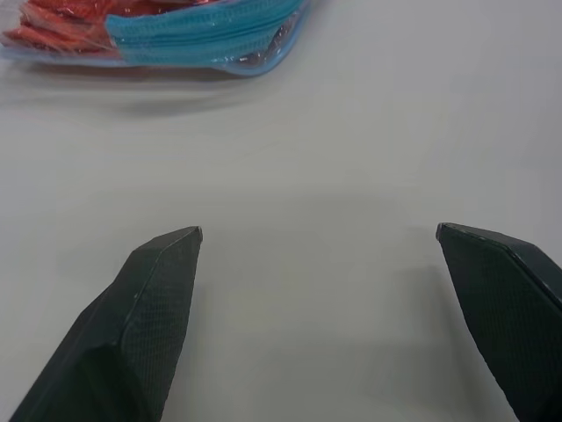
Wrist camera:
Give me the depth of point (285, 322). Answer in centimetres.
10.2

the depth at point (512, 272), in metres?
0.069

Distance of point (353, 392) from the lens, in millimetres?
90

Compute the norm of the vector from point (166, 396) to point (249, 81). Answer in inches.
6.0

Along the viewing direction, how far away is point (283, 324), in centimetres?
10.2

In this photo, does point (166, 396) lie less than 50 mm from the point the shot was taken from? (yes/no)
No.

